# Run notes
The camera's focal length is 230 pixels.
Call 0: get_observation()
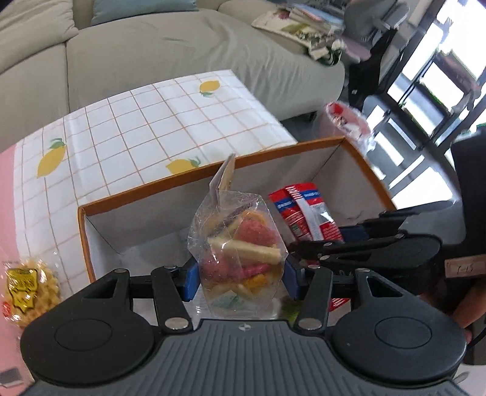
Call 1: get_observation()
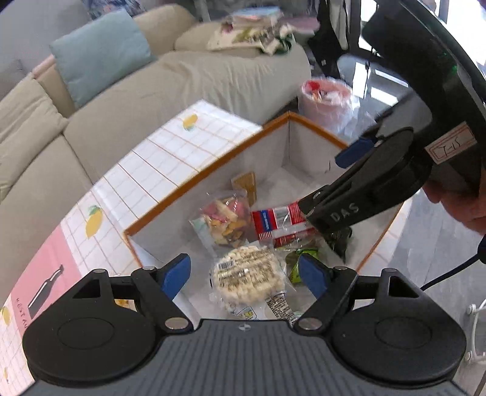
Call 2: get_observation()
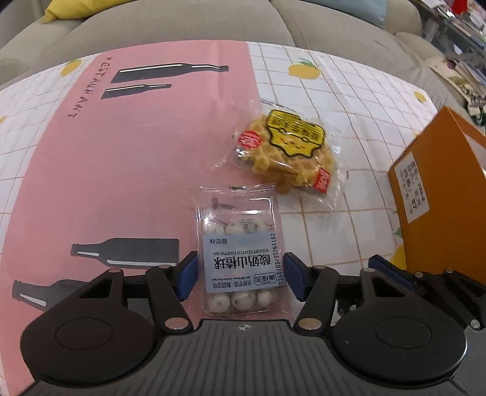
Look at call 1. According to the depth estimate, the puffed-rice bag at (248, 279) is 248 millimetres from the camera.
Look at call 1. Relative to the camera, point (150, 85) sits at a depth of 693 millimetres.
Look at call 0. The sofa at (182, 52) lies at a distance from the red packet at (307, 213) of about 529 millimetres.
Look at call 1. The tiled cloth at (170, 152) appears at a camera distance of 491 millimetres.
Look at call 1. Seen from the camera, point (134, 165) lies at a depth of 489 millimetres.
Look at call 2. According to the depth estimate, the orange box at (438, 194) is 152 millimetres from the camera.
